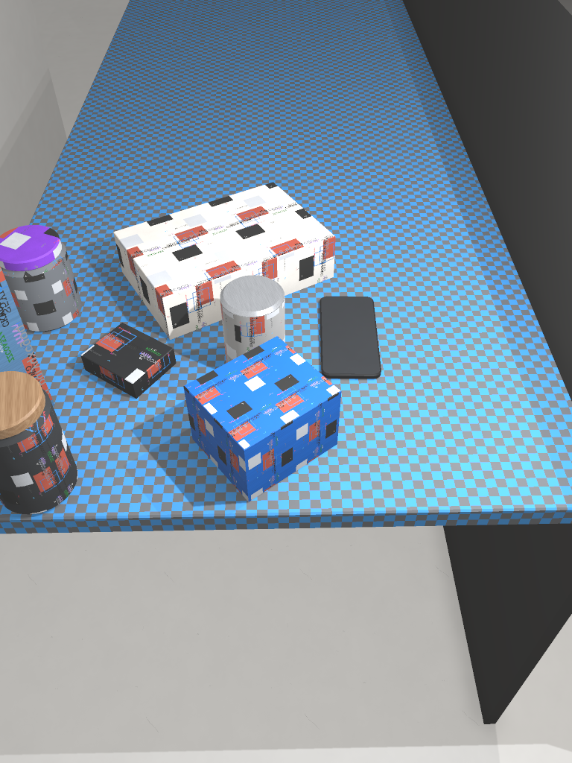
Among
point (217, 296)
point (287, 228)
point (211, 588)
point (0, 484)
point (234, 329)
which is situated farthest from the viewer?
point (211, 588)

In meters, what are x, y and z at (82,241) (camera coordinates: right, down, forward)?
(-0.313, -0.215, 1.019)

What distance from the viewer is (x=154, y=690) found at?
47.34 inches

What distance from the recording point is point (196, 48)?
1564 mm

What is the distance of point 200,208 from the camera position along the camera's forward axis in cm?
95.4

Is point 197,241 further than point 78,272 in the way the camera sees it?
No

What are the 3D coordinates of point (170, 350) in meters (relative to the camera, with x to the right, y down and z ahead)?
(-0.142, -0.038, 0.811)

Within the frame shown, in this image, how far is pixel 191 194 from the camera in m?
1.113

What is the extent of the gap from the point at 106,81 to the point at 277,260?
2.732 ft

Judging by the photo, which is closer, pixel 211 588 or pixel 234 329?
pixel 234 329

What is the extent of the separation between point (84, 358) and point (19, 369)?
98 mm

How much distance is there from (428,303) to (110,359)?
43.0 cm

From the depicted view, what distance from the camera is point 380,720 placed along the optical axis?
1165 millimetres

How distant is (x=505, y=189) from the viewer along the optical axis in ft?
3.289

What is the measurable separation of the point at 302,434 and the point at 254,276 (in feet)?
0.688

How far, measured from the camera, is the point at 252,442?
633 millimetres

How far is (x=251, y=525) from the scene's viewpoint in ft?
2.284

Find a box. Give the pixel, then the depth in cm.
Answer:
(222, 252), 87.9 cm
